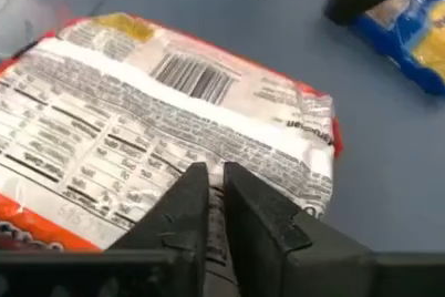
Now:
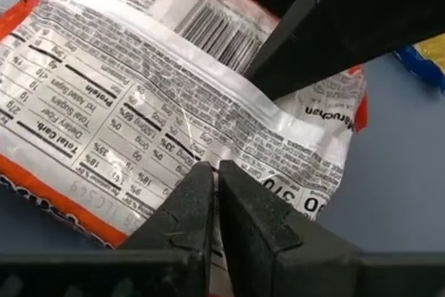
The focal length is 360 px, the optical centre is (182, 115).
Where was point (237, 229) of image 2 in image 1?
on the gripper
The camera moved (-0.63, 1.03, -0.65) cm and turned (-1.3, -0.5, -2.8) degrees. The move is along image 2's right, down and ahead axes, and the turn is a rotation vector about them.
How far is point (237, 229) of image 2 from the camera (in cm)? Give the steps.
In image 1: it moves with the camera, so can't triangulate
Depth by eye ≈ 8.1 cm
